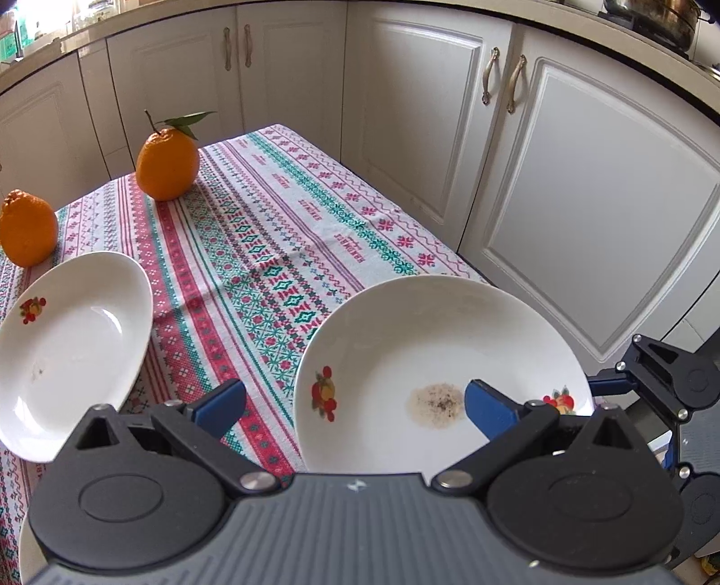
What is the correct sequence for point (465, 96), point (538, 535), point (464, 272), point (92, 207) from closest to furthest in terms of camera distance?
point (538, 535)
point (464, 272)
point (92, 207)
point (465, 96)

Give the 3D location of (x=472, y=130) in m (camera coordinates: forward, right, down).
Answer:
(0.703, 0.281, -0.417)

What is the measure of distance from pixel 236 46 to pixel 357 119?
0.505 m

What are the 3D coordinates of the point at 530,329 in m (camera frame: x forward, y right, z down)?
(0.213, 0.122, 0.019)

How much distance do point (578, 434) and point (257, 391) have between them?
180mm

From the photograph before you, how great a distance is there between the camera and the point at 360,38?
0.836 meters

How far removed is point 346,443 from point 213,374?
99 mm

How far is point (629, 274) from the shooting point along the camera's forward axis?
0.525 metres

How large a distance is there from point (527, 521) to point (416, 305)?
0.608 ft

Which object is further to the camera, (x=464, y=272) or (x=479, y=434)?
(x=464, y=272)

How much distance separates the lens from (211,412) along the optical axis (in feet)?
0.334

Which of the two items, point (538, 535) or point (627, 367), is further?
point (627, 367)

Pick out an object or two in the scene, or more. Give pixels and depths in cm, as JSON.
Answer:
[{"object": "patterned tablecloth", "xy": [269, 234], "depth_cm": 30.1}, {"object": "large white plate", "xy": [431, 351], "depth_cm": 22.1}]

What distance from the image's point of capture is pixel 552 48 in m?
0.429

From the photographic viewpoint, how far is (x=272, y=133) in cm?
45.8

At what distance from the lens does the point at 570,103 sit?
0.470 meters

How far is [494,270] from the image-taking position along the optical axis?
86.6 centimetres

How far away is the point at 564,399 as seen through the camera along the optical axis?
183 millimetres
